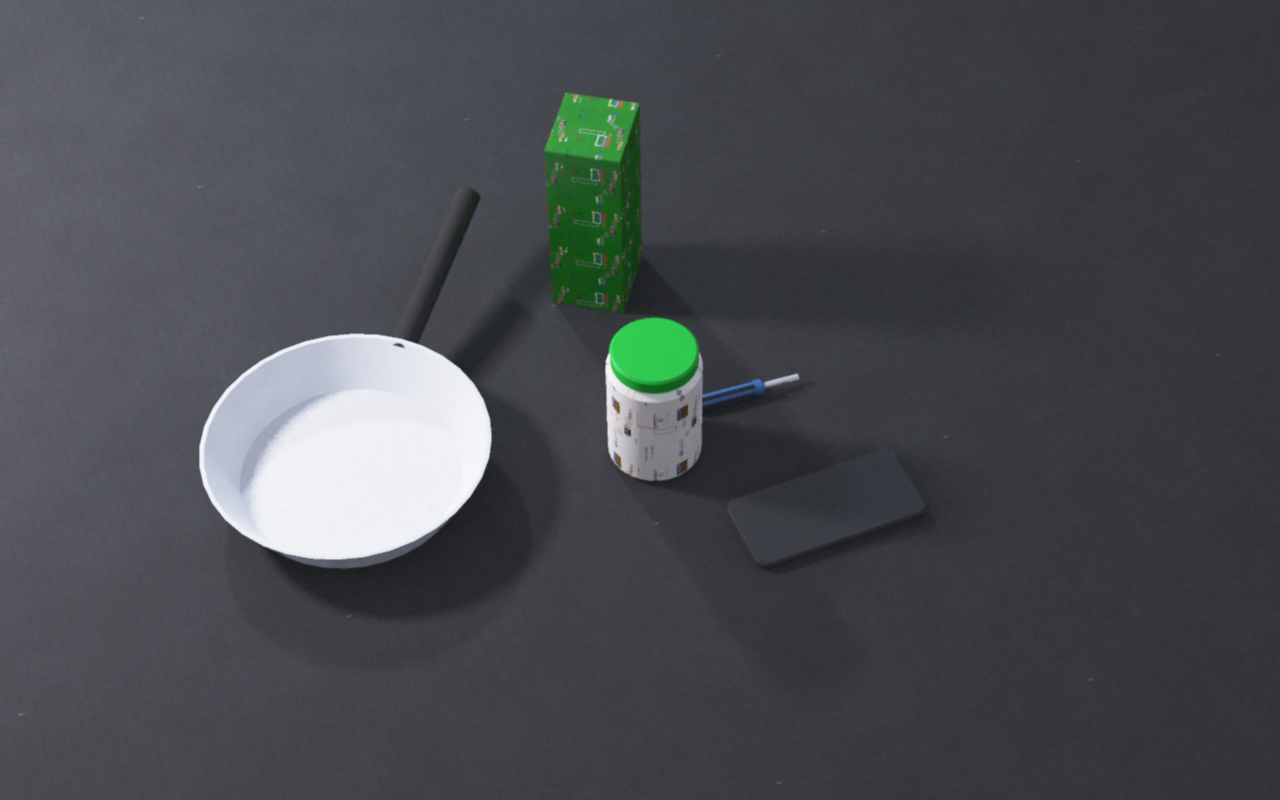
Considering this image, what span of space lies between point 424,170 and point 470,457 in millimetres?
371

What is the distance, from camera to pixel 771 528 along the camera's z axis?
1837 millimetres

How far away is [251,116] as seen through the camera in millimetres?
2178

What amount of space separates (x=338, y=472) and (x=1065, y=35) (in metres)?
0.878

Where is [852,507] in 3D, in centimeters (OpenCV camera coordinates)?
(17.5, 8.9, 185.0)

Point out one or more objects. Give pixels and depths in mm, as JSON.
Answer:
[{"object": "box", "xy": [594, 201], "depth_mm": 1905}, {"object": "pan", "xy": [352, 436], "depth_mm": 1910}]

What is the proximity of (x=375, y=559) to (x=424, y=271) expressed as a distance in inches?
11.37

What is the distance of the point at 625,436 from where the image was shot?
1842 millimetres

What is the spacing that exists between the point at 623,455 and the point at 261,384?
0.318m

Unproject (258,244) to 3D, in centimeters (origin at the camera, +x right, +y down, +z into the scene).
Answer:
(-35.1, -14.3, 206.5)

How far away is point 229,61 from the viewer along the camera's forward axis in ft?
7.321

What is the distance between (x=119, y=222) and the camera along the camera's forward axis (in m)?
2.086

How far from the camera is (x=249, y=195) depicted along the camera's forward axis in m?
2.107

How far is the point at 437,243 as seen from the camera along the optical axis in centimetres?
197.6

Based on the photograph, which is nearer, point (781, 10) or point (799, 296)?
point (799, 296)

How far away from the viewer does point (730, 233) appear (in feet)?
6.787

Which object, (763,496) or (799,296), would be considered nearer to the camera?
(763,496)

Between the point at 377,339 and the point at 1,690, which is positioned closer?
the point at 1,690
